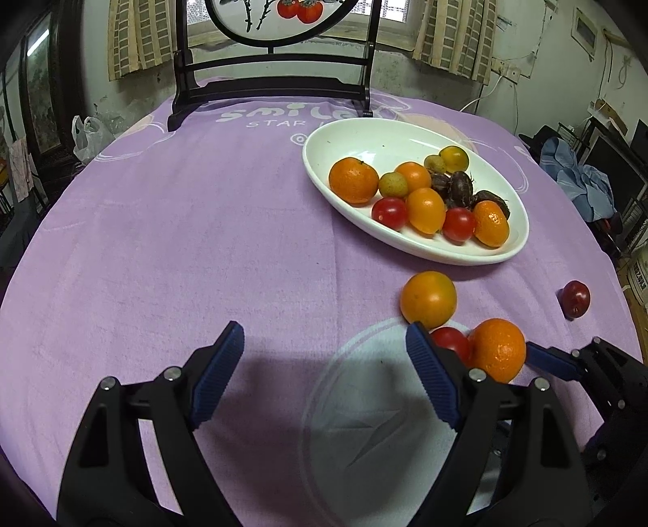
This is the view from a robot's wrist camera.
camera proximity the surface at (338, 223) vs the big orange @ (497, 349): the big orange @ (497, 349)
the purple tablecloth @ (162, 243) range from camera: 178 mm
the white oval plate @ (364, 138) depth estimate: 300 mm
the yellow-orange tomato @ (429, 299) depth from viewpoint: 137 mm
front-most of the small red tomato @ (450, 340), the dark wooden screen stand @ (275, 87): the small red tomato
